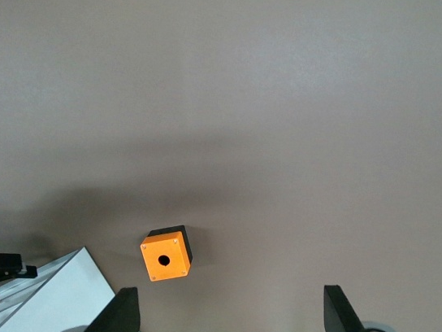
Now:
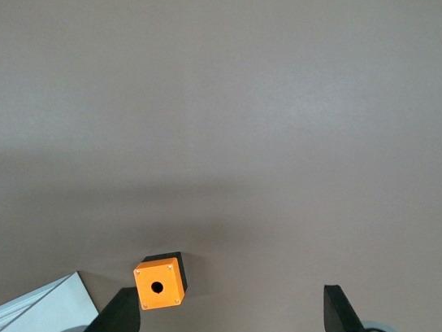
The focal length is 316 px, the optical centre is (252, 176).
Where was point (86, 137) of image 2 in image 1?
[81, 114]
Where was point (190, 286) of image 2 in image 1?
[195, 256]
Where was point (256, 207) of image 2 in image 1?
[257, 180]
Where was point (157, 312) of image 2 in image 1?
[165, 282]
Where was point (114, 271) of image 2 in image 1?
[120, 245]
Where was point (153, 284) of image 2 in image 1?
[160, 257]
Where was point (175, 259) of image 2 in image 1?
[179, 233]
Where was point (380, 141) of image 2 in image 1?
[381, 110]
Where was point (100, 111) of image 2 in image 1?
[93, 87]
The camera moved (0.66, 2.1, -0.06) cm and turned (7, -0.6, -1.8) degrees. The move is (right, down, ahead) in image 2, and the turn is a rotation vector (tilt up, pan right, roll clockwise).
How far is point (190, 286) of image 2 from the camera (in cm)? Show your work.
In image 1: (195, 256)
Lens distortion: small
With the camera's turn undone = (195, 256) rotated by (-7, 0.6, 1.8) degrees = (193, 297)
Parallax in y = 297 - 286 = 11 px
Pixels from centre = 297 - 176 = 121 px
Depth = (focal length × move down - pixels from centre × move ahead) / parallax = (316 × 2.1 - 121 × (-0.06)) / 11 = (663.6 - (-7.26)) / 11 = 670.86 / 11 = 61.0 cm
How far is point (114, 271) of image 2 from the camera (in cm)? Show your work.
In image 1: (120, 245)
Lens distortion: small
With the camera's turn undone = (120, 245) rotated by (-7, 0.6, 1.8) degrees = (117, 282)
Parallax in y = 282 - 271 = 11 px
Pixels from centre = 282 - 176 = 106 px
Depth = (focal length × move down - pixels from centre × move ahead) / parallax = (316 × 2.1 - 106 × (-0.06)) / 11 = (663.6 - (-6.36)) / 11 = 669.96 / 11 = 60.9 cm
